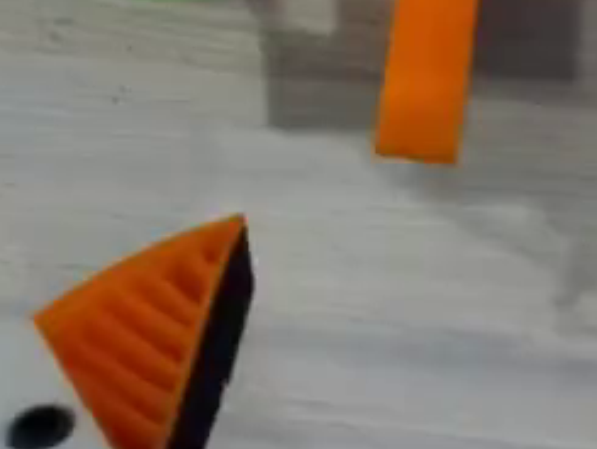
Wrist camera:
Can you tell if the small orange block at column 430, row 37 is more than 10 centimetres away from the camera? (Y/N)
Y
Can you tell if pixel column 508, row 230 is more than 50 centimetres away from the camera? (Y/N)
N
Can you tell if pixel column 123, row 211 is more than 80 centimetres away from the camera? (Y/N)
N
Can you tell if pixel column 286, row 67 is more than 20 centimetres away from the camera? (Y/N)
Y
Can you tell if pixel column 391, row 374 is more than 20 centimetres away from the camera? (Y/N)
Y
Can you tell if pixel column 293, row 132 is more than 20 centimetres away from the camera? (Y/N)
Y
